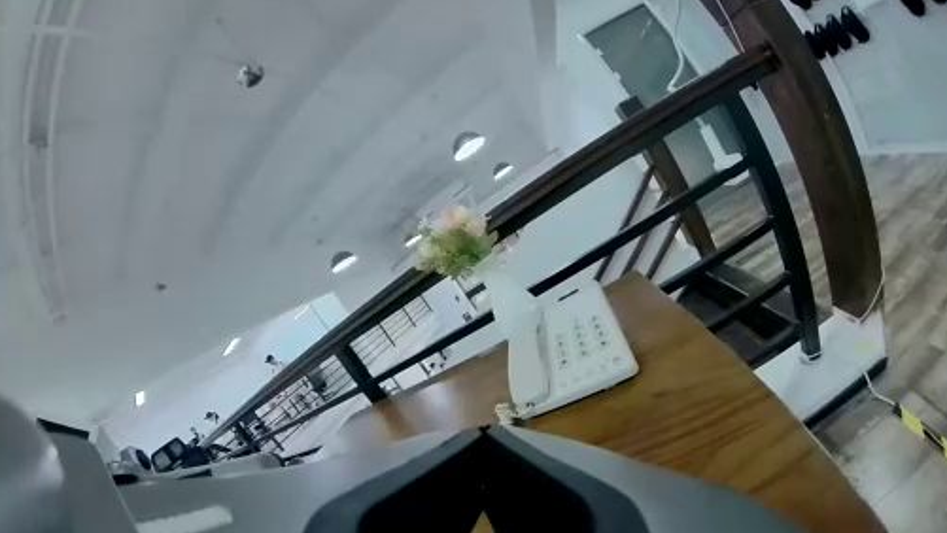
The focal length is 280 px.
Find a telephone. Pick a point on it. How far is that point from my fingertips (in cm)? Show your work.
Where the fingertips would meet: pixel (471, 425), depth ≈ 10.7 cm
Telephone: pixel (569, 352), depth ≈ 45.4 cm
Ahead = object depth - fingertip depth = 45.4 - 10.7 = 34.7 cm
Right of the fingertips ≈ 13.9 cm
Down from the fingertips ≈ 4.8 cm
Straight-line distance = √(ahead² + right² + down²) = √(34.7² + 13.9² + 4.8²) = 37.7 cm
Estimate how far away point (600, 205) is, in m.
2.16
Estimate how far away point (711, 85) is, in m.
0.58
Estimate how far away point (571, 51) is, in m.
2.77
